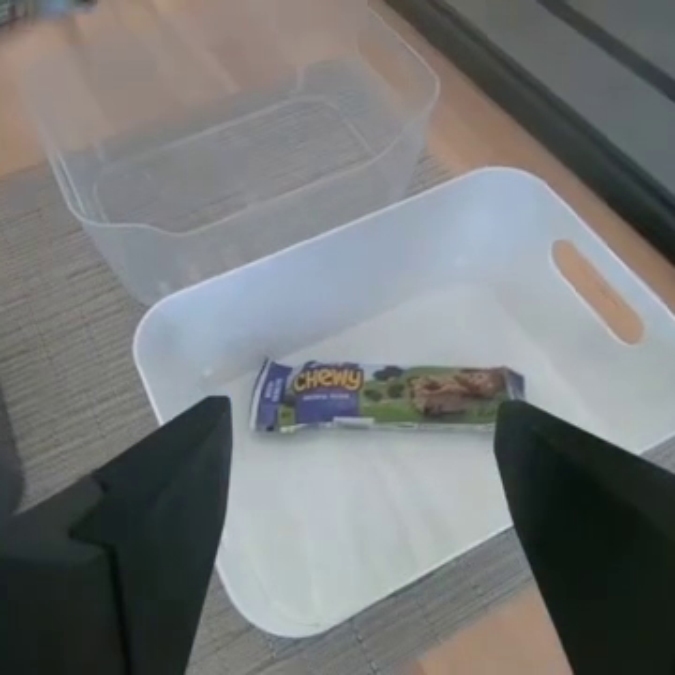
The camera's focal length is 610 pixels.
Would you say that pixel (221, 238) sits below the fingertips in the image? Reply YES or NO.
NO.
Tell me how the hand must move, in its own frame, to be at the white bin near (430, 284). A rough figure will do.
In the end effector's frame, the offset from the fingertips to the white bin near (430, 284) is 6 centimeters right, 3 centimeters down and 23 centimeters forward.
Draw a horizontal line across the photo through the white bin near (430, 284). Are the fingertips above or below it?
In the photo, the fingertips are below the white bin near (430, 284).
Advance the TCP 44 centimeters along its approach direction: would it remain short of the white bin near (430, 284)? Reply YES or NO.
NO
